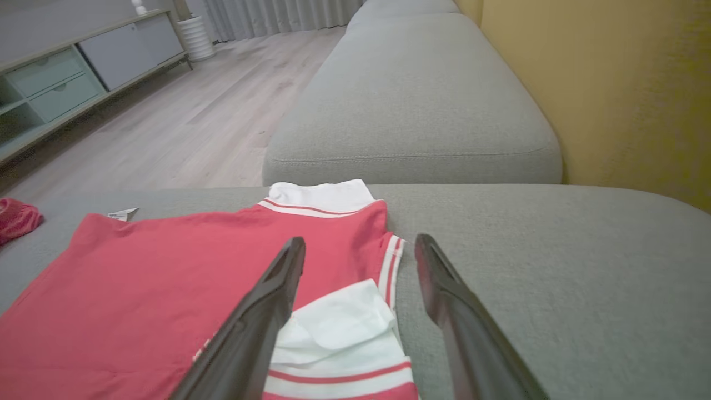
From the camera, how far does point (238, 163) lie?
1.177 m

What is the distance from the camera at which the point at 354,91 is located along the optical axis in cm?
60.4

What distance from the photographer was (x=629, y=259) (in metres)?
0.234

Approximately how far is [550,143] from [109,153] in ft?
6.480

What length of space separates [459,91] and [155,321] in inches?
23.80

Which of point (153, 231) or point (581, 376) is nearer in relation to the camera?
point (581, 376)

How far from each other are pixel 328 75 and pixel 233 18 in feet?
11.175

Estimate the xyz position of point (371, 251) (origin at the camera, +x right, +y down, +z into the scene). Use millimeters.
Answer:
(15, 28, 258)

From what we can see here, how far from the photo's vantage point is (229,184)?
1.071 metres

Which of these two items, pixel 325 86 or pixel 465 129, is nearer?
pixel 465 129

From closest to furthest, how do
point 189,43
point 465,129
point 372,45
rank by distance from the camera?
point 465,129, point 372,45, point 189,43

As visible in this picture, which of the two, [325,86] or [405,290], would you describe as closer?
[405,290]

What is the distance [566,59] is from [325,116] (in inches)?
17.75

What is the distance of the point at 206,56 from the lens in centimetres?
273.0

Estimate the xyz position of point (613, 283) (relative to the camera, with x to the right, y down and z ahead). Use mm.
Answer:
(214, 51, 219)

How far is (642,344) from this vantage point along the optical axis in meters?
0.183

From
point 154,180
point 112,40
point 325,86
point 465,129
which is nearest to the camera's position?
point 465,129

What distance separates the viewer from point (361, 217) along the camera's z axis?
0.277 m

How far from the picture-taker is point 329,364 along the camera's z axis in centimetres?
18.6

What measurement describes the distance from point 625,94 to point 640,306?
12.43 inches

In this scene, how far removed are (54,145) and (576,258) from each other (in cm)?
271.3

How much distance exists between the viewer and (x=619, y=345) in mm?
185

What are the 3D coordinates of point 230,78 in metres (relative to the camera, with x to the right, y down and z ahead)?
(-0.989, -1.141, 2.134)
